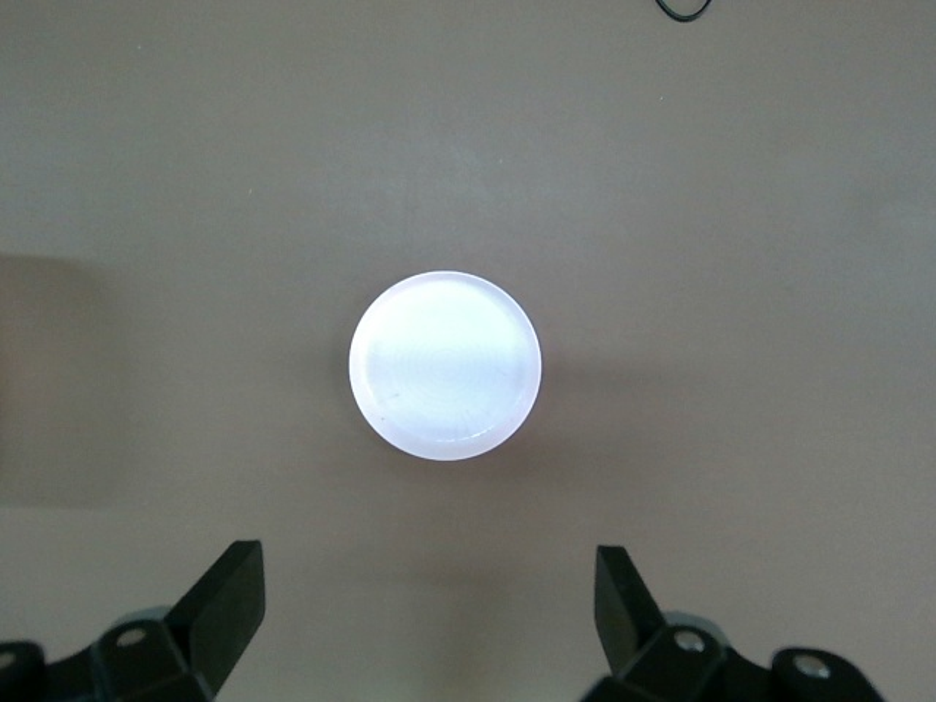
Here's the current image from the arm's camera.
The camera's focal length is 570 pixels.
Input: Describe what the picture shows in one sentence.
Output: A round, bright white object sits on a plain grey-brown surface, with two black gripper fingers reaching in from the bottom and a bit of dark cord at the top edge.
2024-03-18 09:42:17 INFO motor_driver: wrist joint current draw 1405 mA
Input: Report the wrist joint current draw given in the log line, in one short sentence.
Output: The wrist joint current draw is 1405 mA.
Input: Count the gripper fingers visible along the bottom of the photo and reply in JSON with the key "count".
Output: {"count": 2}
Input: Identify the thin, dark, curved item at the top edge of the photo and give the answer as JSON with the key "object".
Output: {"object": "cord or cable"}
Input: Estimate depth: the thing at 445,366.
Output: approx. 21.7 inches
